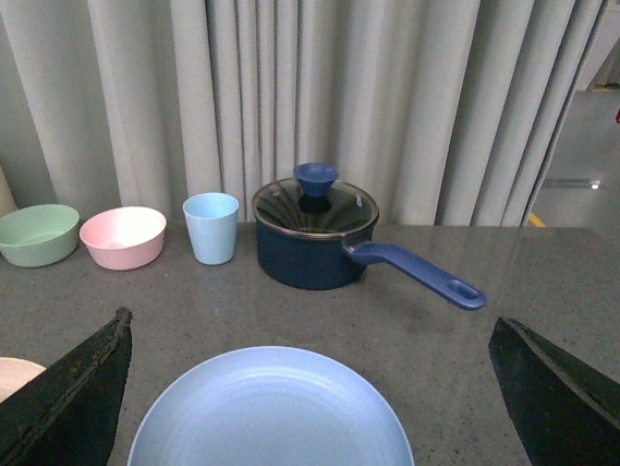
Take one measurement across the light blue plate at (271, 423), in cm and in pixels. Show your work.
True span ~ 21.1 cm
Edge pixels: (144, 417), (397, 417)
Span in the image = 397 - 144 = 253 px
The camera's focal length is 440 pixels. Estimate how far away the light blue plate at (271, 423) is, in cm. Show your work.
Distance from the camera = focal length * true span / span in the image = 440 * 21.1 / 253 = 36.7 cm
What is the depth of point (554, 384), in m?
0.079
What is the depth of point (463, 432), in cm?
38.7
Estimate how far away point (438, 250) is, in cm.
65.4
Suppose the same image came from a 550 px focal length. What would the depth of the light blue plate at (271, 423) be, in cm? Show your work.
Distance from the camera = focal length * true span / span in the image = 550 * 21.1 / 253 = 45.9 cm
